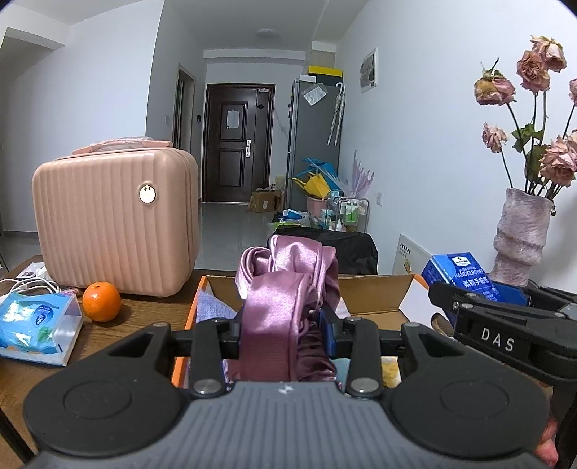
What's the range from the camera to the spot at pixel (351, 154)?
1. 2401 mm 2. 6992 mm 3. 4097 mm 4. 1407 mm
1. 2401 mm
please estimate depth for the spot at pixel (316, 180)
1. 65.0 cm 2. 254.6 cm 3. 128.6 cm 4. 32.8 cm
2. 254.6 cm
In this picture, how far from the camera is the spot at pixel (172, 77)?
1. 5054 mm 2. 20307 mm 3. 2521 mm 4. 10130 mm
3. 2521 mm
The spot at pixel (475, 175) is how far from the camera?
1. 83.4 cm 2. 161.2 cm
1. 83.4 cm
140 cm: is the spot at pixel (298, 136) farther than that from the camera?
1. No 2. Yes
2. Yes
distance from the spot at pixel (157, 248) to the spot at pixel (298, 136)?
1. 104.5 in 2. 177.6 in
1. 104.5 in
